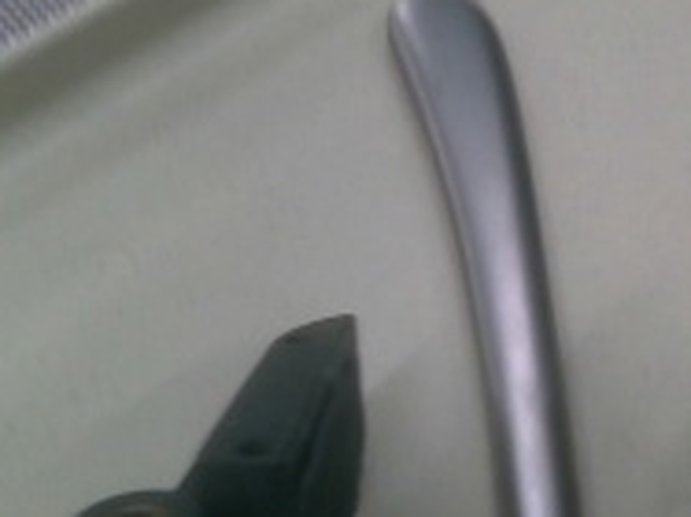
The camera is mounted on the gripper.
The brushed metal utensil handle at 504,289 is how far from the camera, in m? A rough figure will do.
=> ~0.12 m
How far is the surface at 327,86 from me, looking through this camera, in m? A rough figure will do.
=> ~0.14 m
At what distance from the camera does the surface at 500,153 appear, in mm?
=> ~134 mm
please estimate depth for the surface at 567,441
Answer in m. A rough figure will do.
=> ~0.11 m
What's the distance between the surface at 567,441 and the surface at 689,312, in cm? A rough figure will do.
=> ~3 cm
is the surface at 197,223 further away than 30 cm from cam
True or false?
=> false
